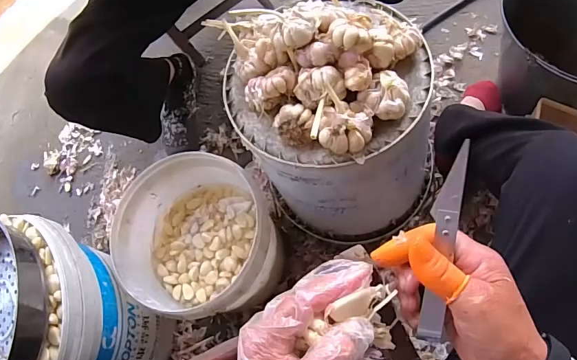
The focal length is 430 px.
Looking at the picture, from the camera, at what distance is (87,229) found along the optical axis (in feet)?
3.141

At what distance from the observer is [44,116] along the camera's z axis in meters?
1.114

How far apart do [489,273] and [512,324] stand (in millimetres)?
39

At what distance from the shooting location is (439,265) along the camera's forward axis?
252 mm

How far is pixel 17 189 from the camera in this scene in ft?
3.438

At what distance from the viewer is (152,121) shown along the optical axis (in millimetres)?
824

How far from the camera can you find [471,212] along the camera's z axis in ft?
2.527

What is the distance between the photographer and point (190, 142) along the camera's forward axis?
3.070 feet

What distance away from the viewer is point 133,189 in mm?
669

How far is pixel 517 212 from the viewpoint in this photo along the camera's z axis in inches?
15.41

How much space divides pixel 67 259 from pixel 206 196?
29.4 centimetres

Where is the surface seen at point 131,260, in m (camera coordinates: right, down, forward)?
(-0.266, 0.129, 0.670)

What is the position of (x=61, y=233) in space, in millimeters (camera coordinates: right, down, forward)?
(-345, 70, 573)

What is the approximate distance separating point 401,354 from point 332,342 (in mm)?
179

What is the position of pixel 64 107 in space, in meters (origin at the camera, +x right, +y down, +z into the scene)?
(-0.356, -0.126, 0.605)
